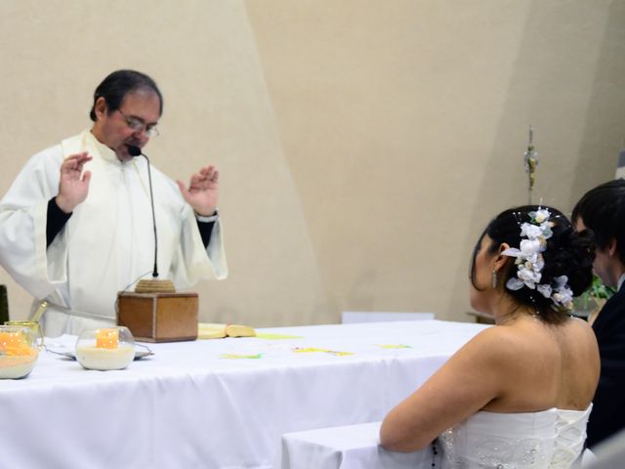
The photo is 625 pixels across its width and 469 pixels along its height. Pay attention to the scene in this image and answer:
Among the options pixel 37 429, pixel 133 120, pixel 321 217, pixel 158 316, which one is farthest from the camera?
pixel 321 217

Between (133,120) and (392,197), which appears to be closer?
(133,120)

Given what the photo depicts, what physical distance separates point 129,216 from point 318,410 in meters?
3.00

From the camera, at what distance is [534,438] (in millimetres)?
3998

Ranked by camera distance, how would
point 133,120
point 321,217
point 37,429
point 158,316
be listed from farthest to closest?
point 321,217, point 133,120, point 158,316, point 37,429

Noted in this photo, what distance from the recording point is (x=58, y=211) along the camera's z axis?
7.02 metres

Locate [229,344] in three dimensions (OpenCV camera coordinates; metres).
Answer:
(-0.31, 0.41, 6.11)

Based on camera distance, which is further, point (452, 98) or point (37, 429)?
point (452, 98)

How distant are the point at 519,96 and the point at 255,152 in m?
2.74

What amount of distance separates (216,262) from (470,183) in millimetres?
6469

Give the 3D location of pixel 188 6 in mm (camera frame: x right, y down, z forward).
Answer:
(-926, -1710, 12398)

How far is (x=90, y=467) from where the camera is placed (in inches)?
169

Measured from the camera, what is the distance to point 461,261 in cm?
1449

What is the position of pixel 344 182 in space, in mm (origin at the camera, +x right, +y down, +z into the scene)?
(268, -441, 13969)

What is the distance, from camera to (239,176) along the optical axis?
1297 cm

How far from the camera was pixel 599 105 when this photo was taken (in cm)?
1489

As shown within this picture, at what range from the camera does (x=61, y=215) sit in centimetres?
704

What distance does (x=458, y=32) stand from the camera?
14.3 metres

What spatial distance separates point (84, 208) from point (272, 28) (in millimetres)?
5900

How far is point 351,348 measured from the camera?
6055mm

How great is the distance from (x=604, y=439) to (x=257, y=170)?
27.6 ft

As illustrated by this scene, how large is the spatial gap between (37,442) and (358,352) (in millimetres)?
1880

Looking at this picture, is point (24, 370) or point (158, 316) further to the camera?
point (158, 316)
